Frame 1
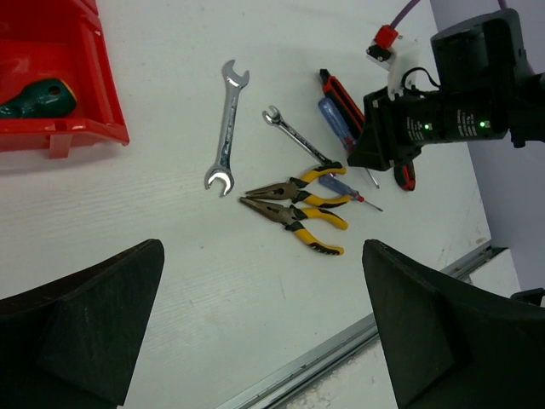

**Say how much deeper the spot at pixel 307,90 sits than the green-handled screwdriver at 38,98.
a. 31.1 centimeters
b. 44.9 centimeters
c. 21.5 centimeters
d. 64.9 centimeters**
c

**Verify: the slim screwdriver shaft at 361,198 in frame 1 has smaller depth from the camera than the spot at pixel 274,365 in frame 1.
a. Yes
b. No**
b

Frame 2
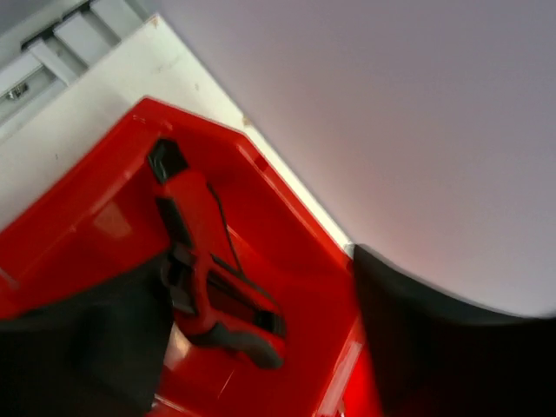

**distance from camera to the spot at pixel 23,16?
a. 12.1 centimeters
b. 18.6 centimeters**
b

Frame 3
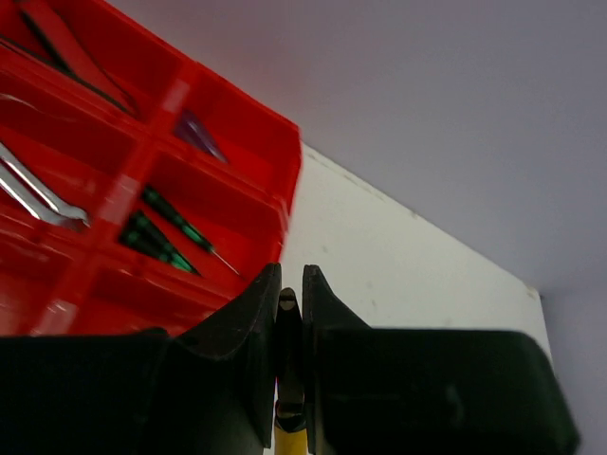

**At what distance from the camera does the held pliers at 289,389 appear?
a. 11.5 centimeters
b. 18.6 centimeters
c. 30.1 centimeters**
a

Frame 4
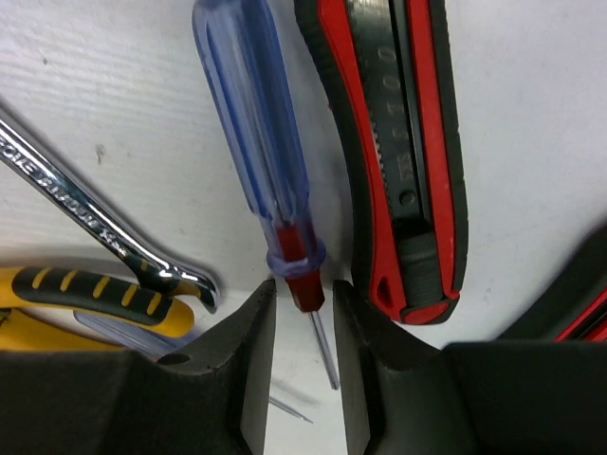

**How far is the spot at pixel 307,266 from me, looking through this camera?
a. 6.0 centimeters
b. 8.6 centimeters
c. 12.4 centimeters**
c

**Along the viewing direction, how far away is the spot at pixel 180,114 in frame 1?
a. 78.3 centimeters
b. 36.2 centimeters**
b

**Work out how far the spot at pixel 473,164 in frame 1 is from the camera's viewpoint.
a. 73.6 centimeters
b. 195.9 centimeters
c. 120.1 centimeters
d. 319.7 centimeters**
a

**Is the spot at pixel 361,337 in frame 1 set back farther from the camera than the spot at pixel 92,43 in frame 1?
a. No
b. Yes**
b

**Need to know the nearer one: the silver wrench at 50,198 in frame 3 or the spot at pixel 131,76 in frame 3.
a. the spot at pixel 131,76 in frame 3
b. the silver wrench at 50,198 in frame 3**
b

